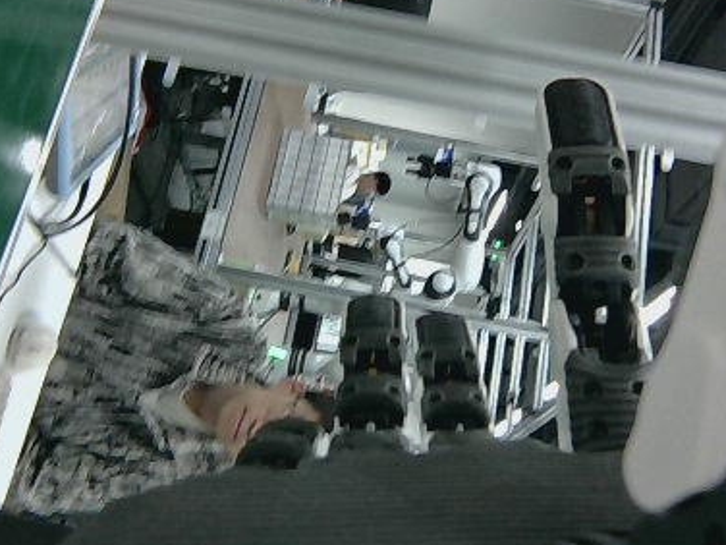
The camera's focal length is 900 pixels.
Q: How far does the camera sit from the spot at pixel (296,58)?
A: around 0.619 metres
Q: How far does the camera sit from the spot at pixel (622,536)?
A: around 0.083 metres
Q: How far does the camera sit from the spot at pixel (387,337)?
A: around 0.230 metres
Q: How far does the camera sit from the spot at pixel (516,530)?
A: around 0.084 metres
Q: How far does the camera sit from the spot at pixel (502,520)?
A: around 0.086 metres
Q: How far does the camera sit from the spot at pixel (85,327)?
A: around 1.659 metres
